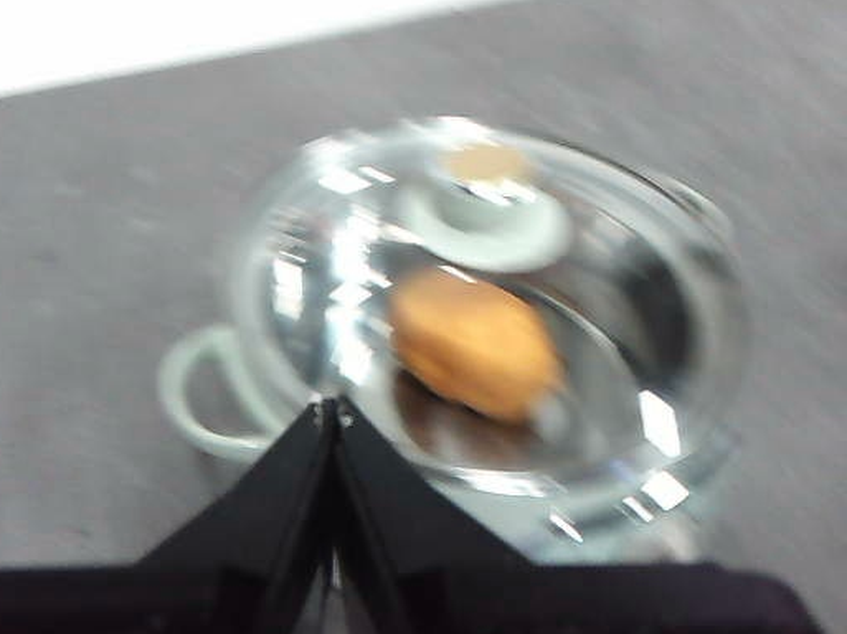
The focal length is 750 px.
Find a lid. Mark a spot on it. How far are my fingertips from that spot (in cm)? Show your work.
Where the fingertips would meet: at (330, 421), depth: about 13.3 cm
Lid: at (603, 311), depth: about 40.7 cm
Forward = object depth - fingertip depth = 40.7 - 13.3 = 27.4 cm
Right of the fingertips: about 14.7 cm
Down from the fingertips: about -0.5 cm
Distance = sqrt(forward^2 + right^2 + down^2) = sqrt(27.4^2 + 14.7^2 + (-0.5)^2) = 31.1 cm
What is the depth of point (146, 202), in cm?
62.5
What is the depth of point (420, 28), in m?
0.828
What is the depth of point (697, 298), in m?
0.353
